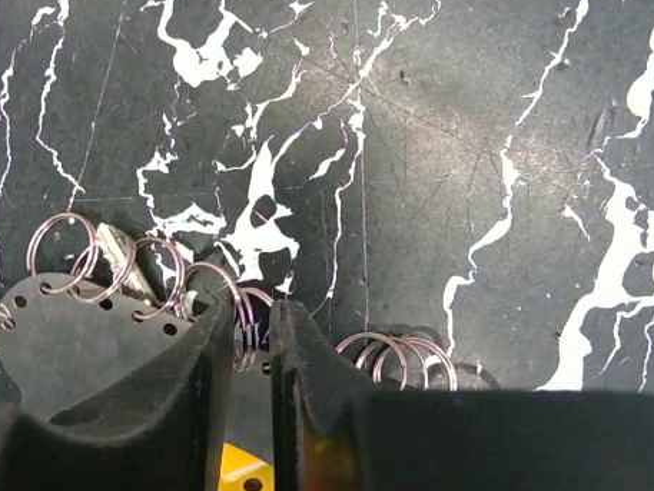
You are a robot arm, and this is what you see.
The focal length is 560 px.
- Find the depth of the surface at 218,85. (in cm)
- Approximately 15.5cm
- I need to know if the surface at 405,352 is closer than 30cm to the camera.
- Yes
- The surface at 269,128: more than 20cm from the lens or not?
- No
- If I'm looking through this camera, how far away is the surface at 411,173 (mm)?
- Approximately 158mm
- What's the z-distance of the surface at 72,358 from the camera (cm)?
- Approximately 16.8cm
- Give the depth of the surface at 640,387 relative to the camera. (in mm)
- Approximately 167mm
